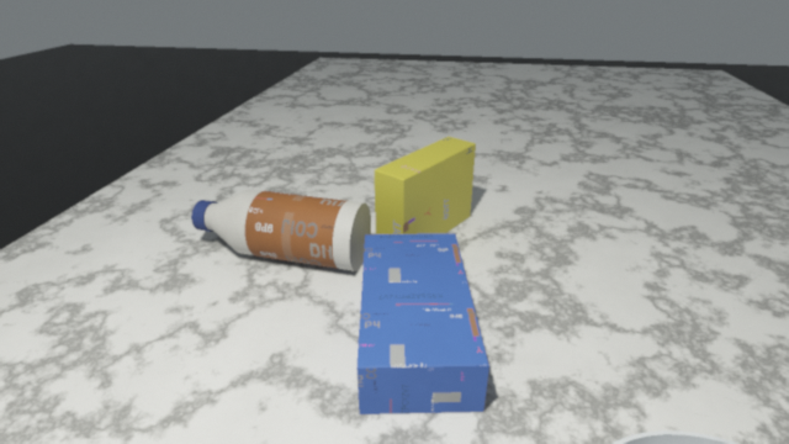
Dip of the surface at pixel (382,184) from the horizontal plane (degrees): 90°
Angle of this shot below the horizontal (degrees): 30°
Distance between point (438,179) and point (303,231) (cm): 13.4 cm
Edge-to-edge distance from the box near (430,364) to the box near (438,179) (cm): 1.6 cm
